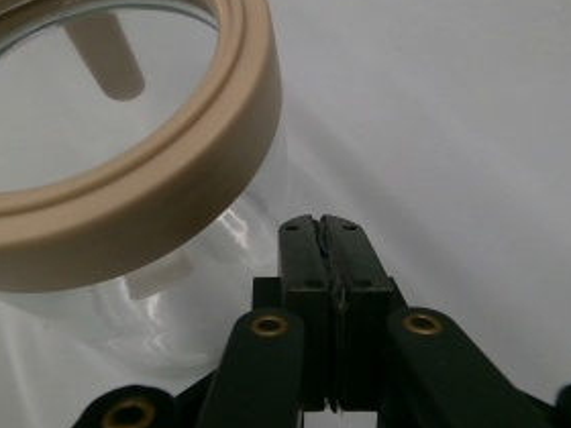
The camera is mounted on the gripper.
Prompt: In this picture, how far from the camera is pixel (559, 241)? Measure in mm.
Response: 148

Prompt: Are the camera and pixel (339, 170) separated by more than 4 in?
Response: Yes.

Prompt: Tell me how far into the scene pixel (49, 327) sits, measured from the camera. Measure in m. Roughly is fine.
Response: 0.15

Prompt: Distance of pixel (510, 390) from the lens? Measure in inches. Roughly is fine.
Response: 2

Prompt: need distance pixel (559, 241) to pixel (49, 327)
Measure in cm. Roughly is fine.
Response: 17

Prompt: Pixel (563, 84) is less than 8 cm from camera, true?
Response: No.

